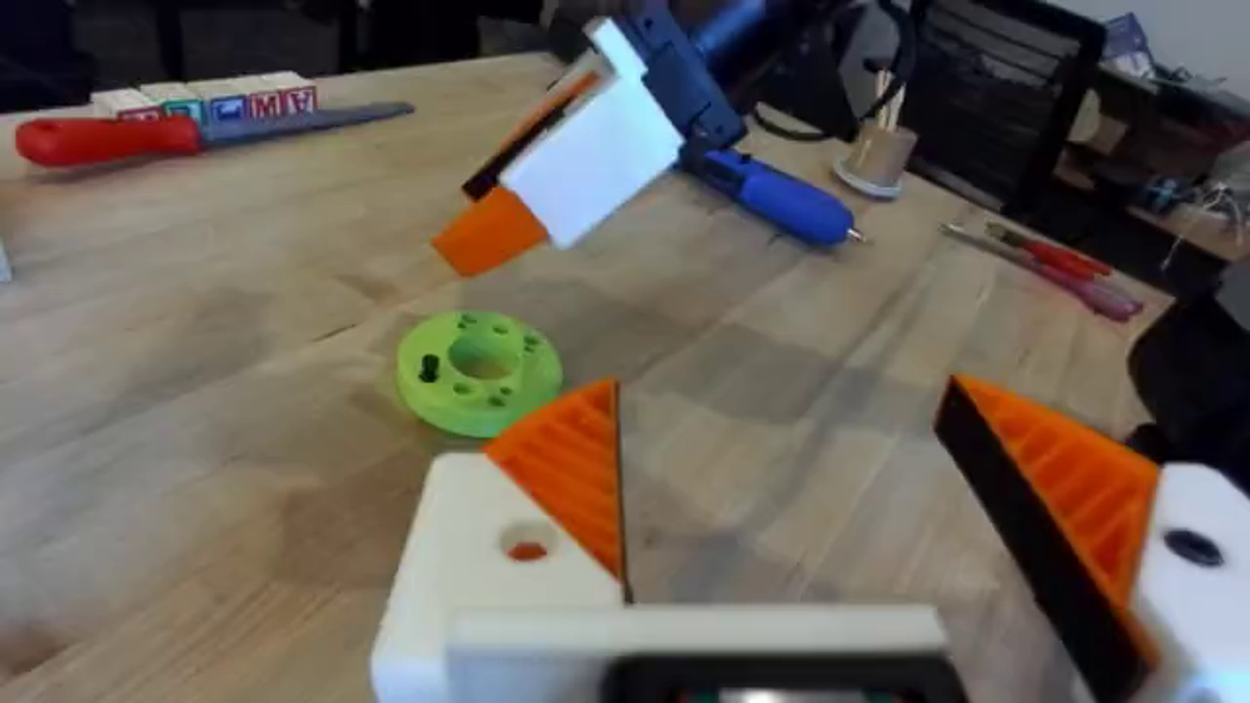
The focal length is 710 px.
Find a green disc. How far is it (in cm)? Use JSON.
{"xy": [479, 362], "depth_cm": 40.4}
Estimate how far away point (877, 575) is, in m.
0.363
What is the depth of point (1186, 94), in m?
1.435
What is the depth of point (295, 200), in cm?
50.0
